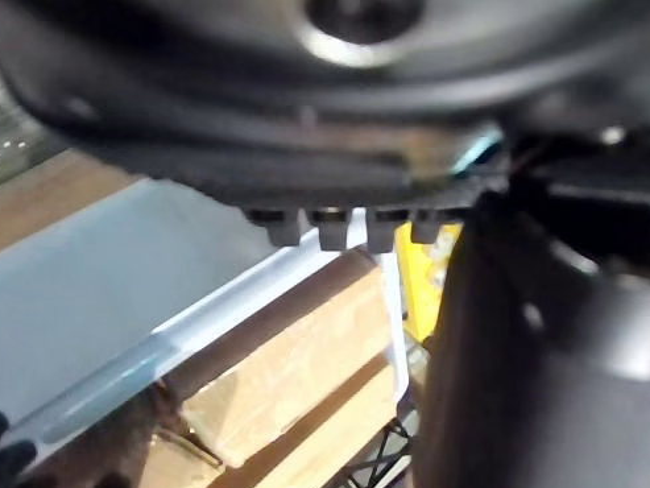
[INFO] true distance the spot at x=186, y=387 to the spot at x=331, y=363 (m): 0.137
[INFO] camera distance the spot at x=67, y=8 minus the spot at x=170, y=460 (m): -0.278
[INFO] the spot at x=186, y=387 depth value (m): 0.309
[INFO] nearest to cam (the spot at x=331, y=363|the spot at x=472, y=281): spot at x=472, y=281
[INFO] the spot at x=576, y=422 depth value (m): 0.039
